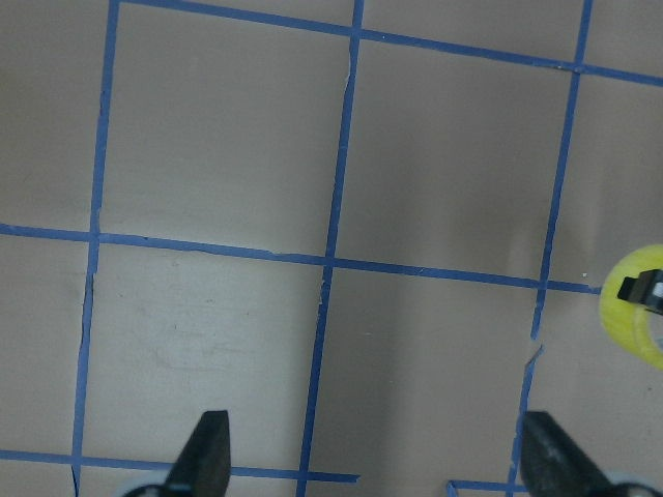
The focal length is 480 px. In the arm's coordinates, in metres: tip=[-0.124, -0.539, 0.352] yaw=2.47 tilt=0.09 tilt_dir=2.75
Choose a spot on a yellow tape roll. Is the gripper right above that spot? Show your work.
Yellow tape roll: pixel (625, 320)
Going straight down, the gripper lands at: (316, 278)
Offset right in the image ≈ 0.233 m
Offset up in the image ≈ -0.017 m
Image right, in the arm's axes = (cos(yaw), sin(yaw)) = (cos(2.47), sin(2.47)) = (-0.783, 0.622)
Image up, in the arm's axes = (-sin(yaw), cos(yaw)) = (-0.622, -0.783)
Move = offset right · image right + offset up · image up = 0.233 · (-0.783, 0.622) + (-0.017) · (-0.622, -0.783) = (-0.172, 0.158) m
New position = tip + move = (-0.124, -0.539) + (-0.172, 0.158) = (-0.296, -0.381) m
Distance to move = √((-0.172)² + 0.158²) = 0.234 m
Lined up (within 0.02 m)? 0.234 ≥ 0.02, so no
